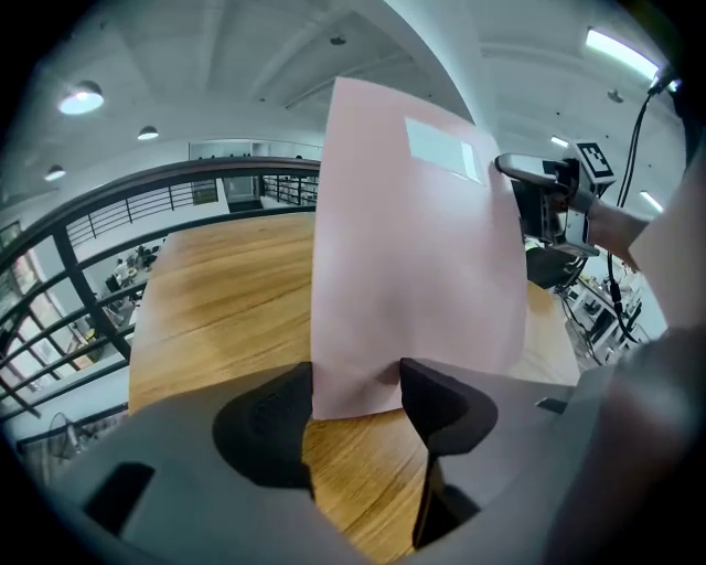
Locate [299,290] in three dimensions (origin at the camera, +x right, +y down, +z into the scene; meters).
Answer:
(-0.086, 0.016, 0.255)

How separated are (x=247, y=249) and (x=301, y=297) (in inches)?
8.44

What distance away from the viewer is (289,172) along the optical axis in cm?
64.2

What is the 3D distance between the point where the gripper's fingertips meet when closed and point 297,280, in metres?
0.20

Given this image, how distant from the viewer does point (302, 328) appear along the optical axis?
7.73 inches

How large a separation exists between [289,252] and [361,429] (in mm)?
347

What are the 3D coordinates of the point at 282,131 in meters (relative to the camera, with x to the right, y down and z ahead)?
(-2.543, -5.340, 4.515)

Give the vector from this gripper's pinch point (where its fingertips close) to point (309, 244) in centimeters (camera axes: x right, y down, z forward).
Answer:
(-12.2, -14.6, 30.2)

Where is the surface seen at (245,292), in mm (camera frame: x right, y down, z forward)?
(-165, 19, 228)

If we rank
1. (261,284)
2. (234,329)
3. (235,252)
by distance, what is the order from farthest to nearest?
(235,252) → (261,284) → (234,329)

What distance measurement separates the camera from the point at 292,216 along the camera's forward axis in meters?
0.61

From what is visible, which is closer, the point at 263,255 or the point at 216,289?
the point at 216,289

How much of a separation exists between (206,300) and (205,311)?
25 mm

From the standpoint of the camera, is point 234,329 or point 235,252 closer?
point 234,329

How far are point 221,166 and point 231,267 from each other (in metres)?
0.50

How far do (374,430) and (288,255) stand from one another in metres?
0.34

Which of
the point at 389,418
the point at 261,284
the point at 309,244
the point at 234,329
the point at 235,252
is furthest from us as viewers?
the point at 309,244

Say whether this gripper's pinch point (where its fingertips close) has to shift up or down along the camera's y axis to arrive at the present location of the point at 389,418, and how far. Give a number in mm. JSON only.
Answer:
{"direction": "down", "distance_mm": 74}

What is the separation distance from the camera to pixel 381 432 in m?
0.11

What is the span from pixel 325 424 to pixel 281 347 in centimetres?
9.2

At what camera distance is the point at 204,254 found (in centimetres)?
29.9

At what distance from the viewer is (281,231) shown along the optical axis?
1.533 feet

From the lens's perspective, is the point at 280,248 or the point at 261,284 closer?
the point at 261,284

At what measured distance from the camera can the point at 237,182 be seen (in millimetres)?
5396

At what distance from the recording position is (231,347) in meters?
0.15

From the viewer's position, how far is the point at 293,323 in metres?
0.20
